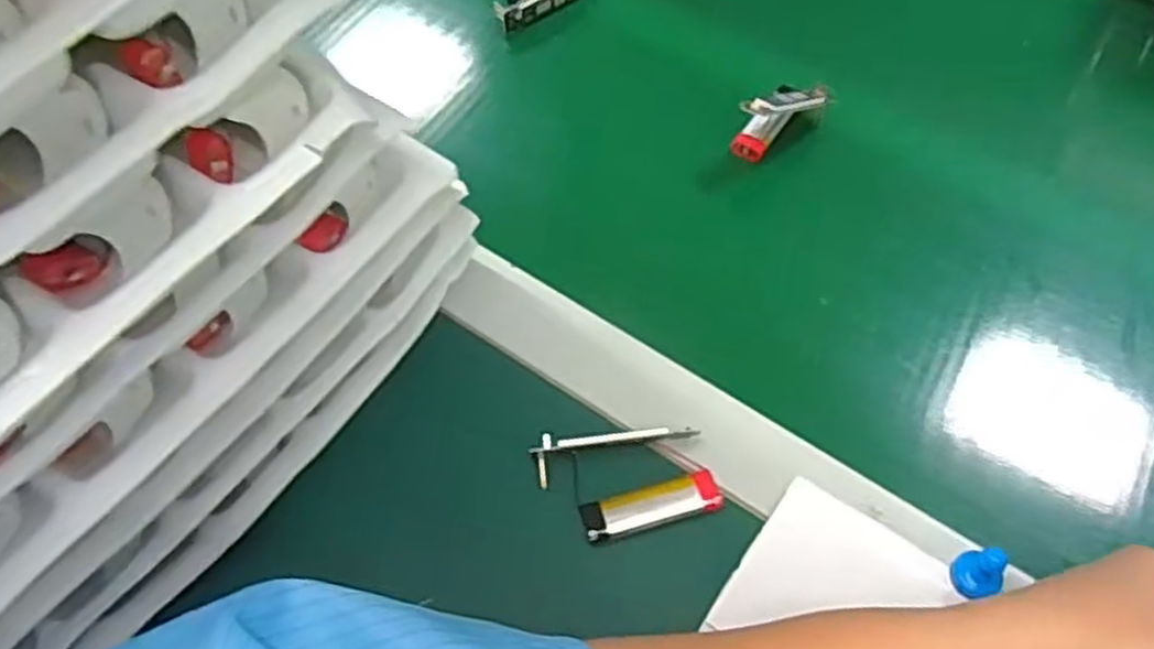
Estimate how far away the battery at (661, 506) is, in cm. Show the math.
Opposite edges: (583, 526), (718, 487)
Real size ≈ 5.6 cm
Size in the image = √((718 − 583)² + (526 − 487)²) = 141 px
Focal length ≈ 870 px
Depth = focal length × real size ÷ size in the image = 870 × 5.6 ÷ 141 = 34.6 cm
